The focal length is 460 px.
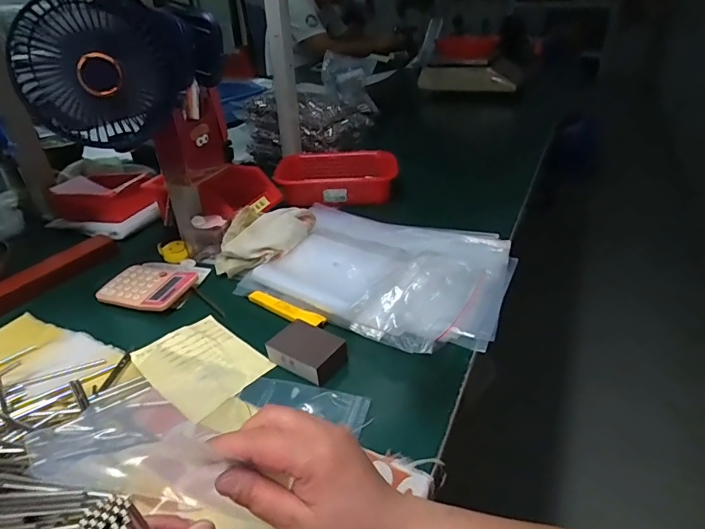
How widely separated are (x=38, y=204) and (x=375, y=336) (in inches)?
26.47

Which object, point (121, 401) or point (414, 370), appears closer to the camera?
point (121, 401)

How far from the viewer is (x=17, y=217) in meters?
0.77

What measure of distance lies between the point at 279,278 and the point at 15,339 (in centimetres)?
31.1

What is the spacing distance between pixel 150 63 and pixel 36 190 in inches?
17.54

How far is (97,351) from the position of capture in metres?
0.51

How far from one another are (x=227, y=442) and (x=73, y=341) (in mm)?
352

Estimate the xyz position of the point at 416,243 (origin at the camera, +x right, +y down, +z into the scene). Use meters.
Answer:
(0.095, -0.031, 0.677)

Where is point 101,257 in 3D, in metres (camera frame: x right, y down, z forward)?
(-0.370, -0.011, 0.676)

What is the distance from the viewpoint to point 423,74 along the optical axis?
1.57 m

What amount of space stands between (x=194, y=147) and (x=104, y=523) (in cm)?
45.5

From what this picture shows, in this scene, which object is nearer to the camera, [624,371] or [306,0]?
[624,371]

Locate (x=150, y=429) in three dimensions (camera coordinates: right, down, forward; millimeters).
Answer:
(-183, 150, 414)

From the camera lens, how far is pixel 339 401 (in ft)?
1.45

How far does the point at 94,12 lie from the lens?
1.518 ft

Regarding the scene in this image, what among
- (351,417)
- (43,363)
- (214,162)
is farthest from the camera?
(214,162)

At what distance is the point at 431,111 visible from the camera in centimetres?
170.4

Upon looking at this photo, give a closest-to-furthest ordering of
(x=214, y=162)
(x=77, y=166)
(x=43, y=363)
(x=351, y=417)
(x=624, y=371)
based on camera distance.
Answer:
(x=351, y=417), (x=43, y=363), (x=214, y=162), (x=77, y=166), (x=624, y=371)

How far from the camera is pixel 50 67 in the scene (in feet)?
1.50

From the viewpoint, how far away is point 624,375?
137.1cm

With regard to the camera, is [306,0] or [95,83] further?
[306,0]

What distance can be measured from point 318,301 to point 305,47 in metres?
2.27

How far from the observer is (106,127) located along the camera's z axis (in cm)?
50.5
